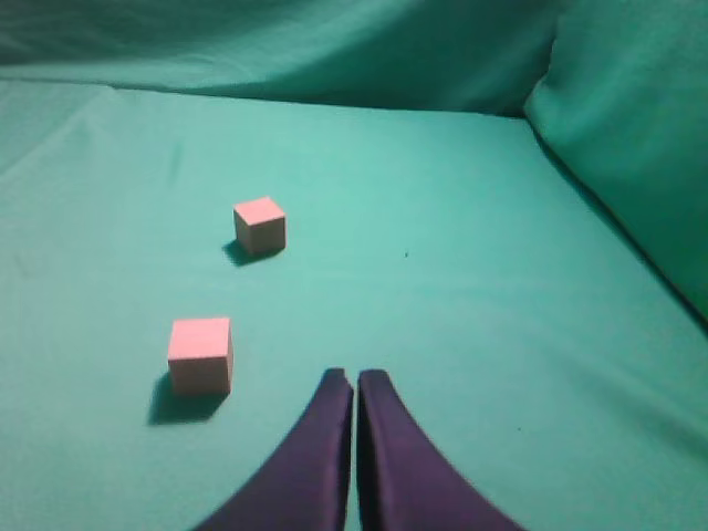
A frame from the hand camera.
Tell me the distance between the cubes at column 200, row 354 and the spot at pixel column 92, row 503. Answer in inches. 3.0
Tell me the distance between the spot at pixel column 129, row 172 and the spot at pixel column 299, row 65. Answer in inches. 9.8
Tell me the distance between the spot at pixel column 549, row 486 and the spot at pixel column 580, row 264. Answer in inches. 7.4
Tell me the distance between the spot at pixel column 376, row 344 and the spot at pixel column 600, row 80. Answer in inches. 14.1
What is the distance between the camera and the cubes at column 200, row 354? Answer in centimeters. 26.5
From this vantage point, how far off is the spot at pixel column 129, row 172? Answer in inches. 18.7
